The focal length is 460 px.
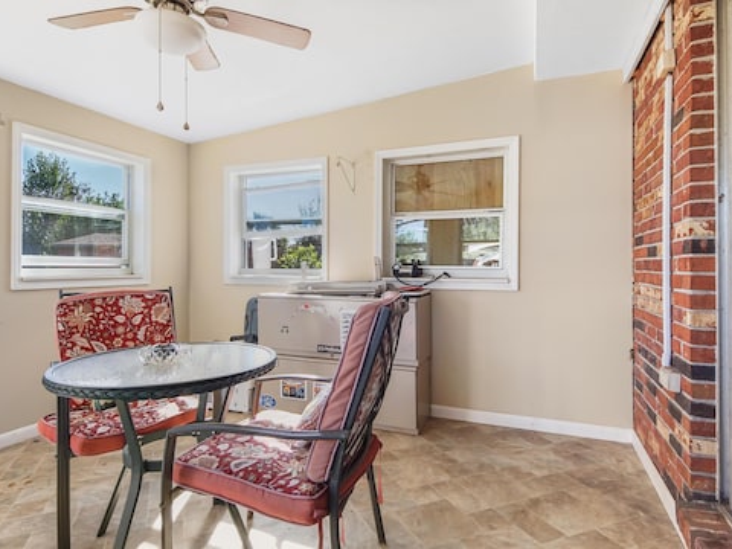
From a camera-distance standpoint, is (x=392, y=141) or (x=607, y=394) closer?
(x=607, y=394)

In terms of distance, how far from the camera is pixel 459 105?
11.0 feet

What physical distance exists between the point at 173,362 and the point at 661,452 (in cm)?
231

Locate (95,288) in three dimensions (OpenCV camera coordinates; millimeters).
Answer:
(-2028, 108, 3351)

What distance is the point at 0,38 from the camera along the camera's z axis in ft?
7.57

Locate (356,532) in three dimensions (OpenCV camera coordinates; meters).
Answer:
(-0.04, 1.10, 1.94)

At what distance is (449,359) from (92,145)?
3.09 metres

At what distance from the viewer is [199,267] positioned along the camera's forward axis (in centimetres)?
424

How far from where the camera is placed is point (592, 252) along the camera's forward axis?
304cm

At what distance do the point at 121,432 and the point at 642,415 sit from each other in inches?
107

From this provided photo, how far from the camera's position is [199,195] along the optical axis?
425 cm

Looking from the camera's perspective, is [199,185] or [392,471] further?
[199,185]

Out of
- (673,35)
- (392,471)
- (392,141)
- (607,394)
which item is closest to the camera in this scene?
(673,35)

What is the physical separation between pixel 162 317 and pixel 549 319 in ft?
8.19

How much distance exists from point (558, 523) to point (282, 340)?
2.08m

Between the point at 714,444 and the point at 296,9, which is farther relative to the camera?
the point at 296,9

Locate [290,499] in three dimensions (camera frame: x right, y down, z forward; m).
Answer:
(-0.23, 0.67, 1.35)

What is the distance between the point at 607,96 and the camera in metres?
2.99

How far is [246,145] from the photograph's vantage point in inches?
160

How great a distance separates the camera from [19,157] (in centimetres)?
284

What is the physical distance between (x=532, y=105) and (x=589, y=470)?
231cm

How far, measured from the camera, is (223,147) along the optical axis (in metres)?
4.15

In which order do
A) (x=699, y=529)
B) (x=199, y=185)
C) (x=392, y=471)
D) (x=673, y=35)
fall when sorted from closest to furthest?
1. (x=699, y=529)
2. (x=673, y=35)
3. (x=392, y=471)
4. (x=199, y=185)
